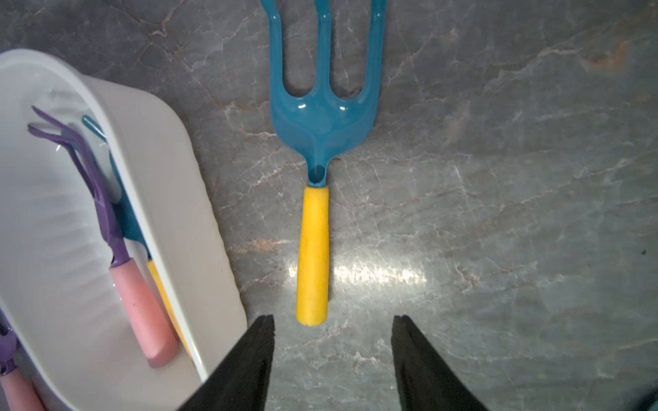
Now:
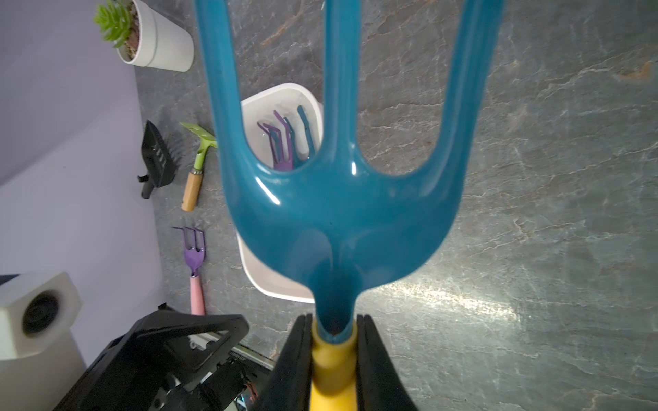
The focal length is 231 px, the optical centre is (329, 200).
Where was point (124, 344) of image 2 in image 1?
out of view
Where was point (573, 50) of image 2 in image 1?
[532, 16]
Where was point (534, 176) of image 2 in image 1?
[480, 207]
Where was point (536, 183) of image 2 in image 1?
[482, 216]
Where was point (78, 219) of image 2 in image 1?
out of view
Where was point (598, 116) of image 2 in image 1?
[559, 122]
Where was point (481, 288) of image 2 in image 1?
hidden
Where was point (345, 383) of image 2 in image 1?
moved
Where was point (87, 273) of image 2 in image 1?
out of view
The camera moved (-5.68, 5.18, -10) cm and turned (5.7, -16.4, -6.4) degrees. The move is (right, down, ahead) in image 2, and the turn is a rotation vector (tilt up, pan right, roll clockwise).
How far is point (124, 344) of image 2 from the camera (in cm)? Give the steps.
Match in image 1: out of view, so can't triangulate
Depth ≈ 16.6 cm
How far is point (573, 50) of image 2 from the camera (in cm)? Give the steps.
Match in image 1: (532, 16)
Lens distortion: small, but non-square pixels can throw off triangulation
Depth ≈ 19.4 cm
